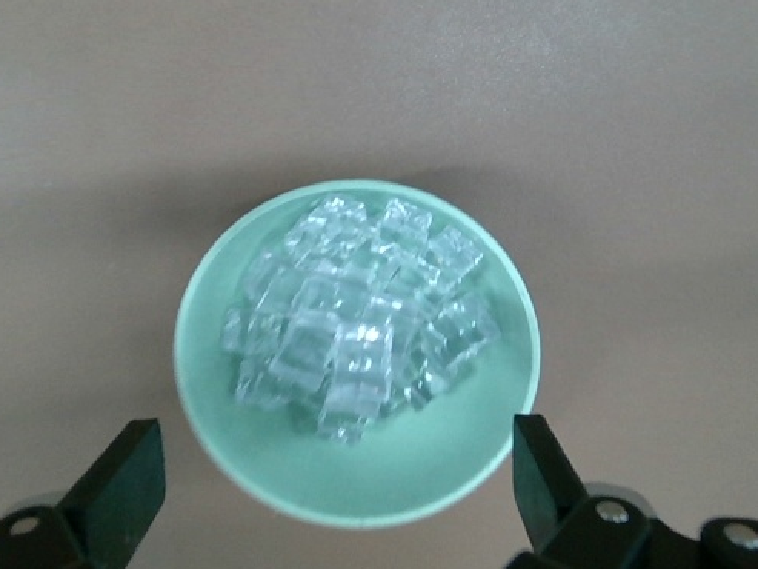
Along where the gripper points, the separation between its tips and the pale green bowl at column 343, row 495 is 74 mm.
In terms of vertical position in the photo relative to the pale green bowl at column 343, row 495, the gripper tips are further up.
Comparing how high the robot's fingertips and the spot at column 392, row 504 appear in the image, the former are higher.
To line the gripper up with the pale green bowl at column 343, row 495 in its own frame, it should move 2 mm left and 67 mm down.
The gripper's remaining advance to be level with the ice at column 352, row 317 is 95 mm.
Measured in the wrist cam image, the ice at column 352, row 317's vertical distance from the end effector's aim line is 3 mm up.
